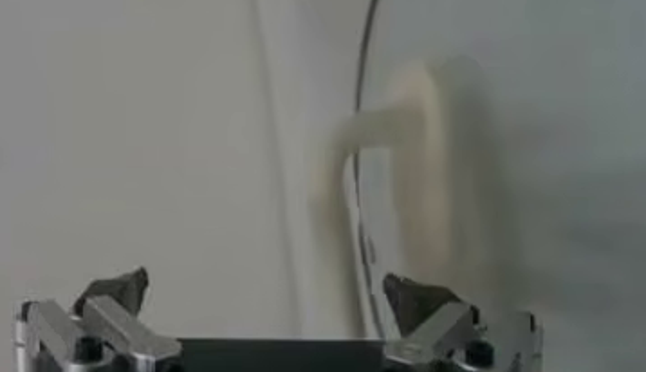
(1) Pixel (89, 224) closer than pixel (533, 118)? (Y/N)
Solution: N
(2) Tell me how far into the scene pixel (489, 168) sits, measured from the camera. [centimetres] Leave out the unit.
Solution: 27.1
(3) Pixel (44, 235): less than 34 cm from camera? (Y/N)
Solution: N
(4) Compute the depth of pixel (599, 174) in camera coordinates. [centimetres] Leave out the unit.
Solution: 21.3
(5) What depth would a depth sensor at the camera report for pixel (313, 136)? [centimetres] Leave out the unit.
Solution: 50.1
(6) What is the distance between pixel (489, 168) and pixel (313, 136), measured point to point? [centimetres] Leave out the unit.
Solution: 24.6
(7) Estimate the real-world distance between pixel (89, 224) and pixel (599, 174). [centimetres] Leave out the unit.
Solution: 45.0
